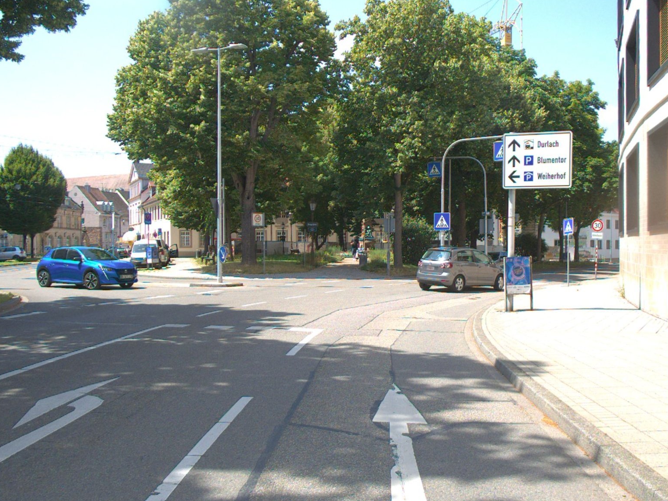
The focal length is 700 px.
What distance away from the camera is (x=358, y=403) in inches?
278

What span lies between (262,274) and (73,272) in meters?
11.8

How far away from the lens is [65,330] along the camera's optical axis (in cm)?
1318

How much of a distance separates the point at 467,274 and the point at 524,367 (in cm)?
1713

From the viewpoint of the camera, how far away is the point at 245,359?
9901 millimetres

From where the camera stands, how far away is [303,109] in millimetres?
42587

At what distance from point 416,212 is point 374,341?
39932mm

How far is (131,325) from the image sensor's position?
1418 cm

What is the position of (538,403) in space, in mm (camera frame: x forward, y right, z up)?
(7125, 2119, -1501)

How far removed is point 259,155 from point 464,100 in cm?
1196

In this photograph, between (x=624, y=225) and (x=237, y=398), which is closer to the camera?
(x=237, y=398)

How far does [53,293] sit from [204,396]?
58.7 feet

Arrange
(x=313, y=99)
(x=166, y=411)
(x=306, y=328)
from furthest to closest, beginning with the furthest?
1. (x=313, y=99)
2. (x=306, y=328)
3. (x=166, y=411)

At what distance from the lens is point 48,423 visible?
6.33 meters

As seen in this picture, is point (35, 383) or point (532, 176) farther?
point (532, 176)

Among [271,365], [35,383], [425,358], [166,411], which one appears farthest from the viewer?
[425,358]

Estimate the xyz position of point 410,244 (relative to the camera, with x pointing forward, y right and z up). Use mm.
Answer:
(46816, 5144, 403)

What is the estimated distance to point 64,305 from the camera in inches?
733

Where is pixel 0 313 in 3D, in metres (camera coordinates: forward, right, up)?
(16.05, -7.46, -1.33)

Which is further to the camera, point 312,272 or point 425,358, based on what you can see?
point 312,272

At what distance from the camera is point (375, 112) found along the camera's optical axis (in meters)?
37.9

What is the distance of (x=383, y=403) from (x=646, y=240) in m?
10.9

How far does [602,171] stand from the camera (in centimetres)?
6240
